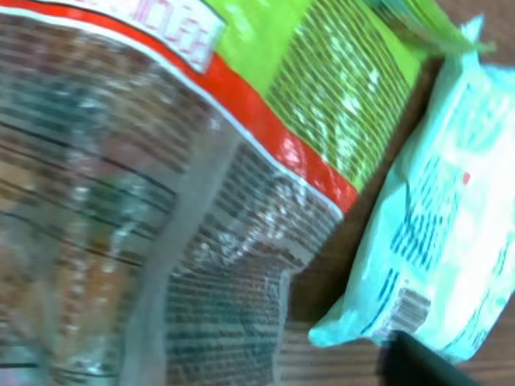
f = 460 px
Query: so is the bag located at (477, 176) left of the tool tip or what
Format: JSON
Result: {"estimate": false}
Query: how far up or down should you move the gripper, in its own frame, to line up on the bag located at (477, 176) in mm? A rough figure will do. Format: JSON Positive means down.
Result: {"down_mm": -6}
